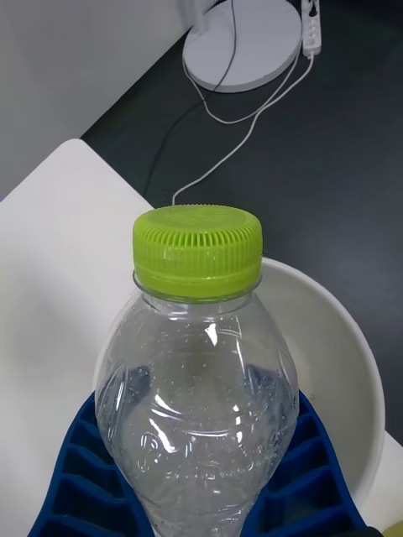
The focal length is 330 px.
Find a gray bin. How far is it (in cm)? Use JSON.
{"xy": [357, 404], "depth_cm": 23.4}
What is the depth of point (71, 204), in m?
0.619
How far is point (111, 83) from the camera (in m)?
1.602
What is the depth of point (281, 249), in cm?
123.8
